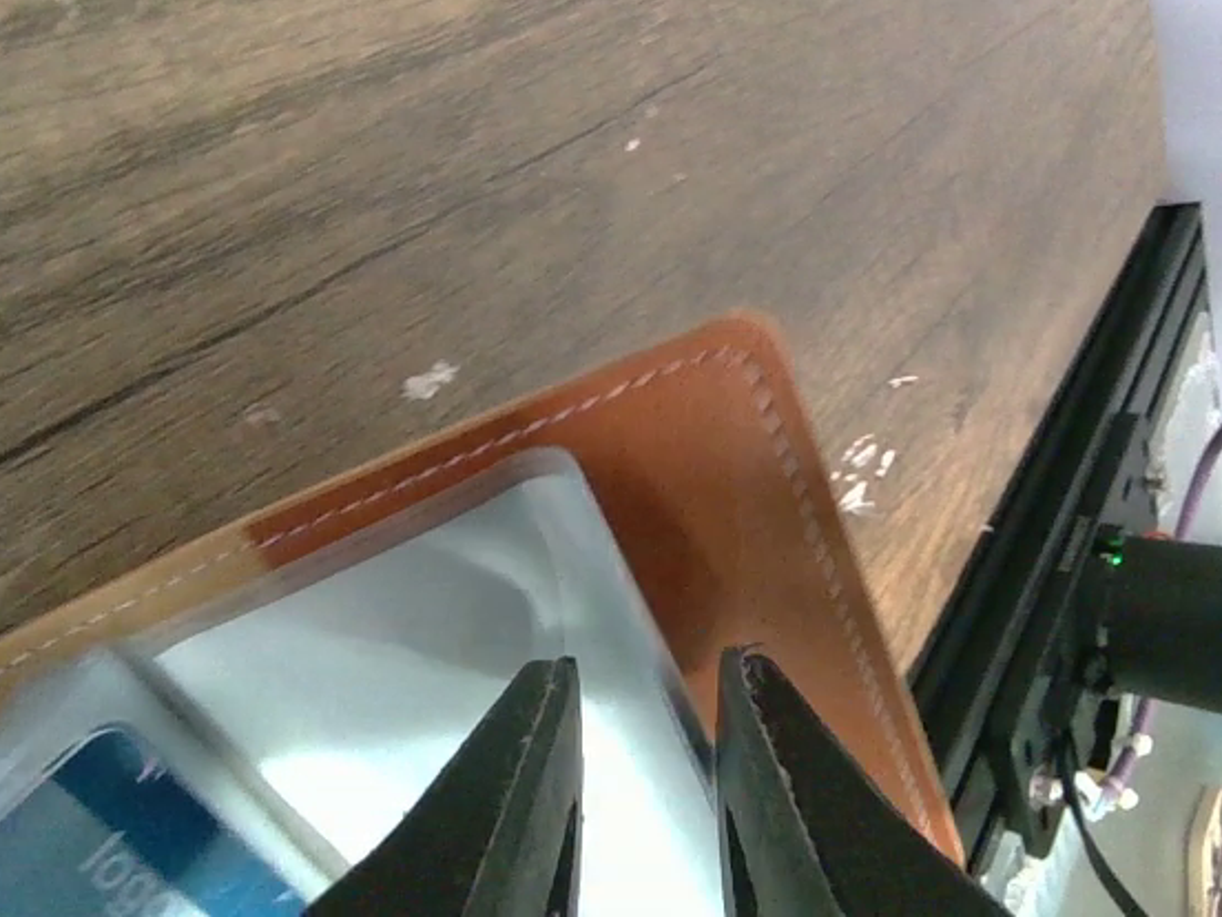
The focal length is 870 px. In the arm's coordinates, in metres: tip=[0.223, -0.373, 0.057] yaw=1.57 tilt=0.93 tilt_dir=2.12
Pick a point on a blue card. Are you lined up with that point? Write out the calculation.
Blue card: pixel (107, 838)
Going straight down, the gripper lands at: (636, 705)
Gap right in the image ~ -0.044 m
Gap up in the image ~ -0.008 m
Image right, in the arm's axes = (cos(yaw), sin(yaw)) = (cos(1.57), sin(1.57)) = (0.001, 1.000)
Image up, in the arm's axes = (-sin(yaw), cos(yaw)) = (-1.000, 0.001)
Move = gap right * image right + gap up * image up = -0.044 * (0.001, 1.000) + (-0.008) * (-1.000, 0.001) = (0.008, -0.044) m
Goal = tip + move = (0.223, -0.373) + (0.008, -0.044) = (0.231, -0.417) m
Distance to move = sqrt(0.008**2 + (-0.044)**2) = 0.045 m
Lined up (within 0.02 m)? 0.045 >= 0.02, so no
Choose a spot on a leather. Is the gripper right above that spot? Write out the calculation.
Leather: pixel (764, 568)
Going straight down, the gripper lands at: (636, 705)
Gap right in the image ~ 0.020 m
Gap up in the image ~ 0.012 m
Image right, in the arm's axes = (cos(yaw), sin(yaw)) = (cos(1.57), sin(1.57)) = (0.001, 1.000)
Image up, in the arm's axes = (-sin(yaw), cos(yaw)) = (-1.000, 0.001)
Move = gap right * image right + gap up * image up = 0.020 * (0.001, 1.000) + 0.012 * (-1.000, 0.001) = (-0.012, 0.020) m
Goal = tip + move = (0.223, -0.373) + (-0.012, 0.020) = (0.211, -0.353) m
Distance to move = sqrt((-0.012)**2 + 0.020**2) = 0.023 m
Lined up (within 0.02 m)? 0.023 >= 0.02, so no
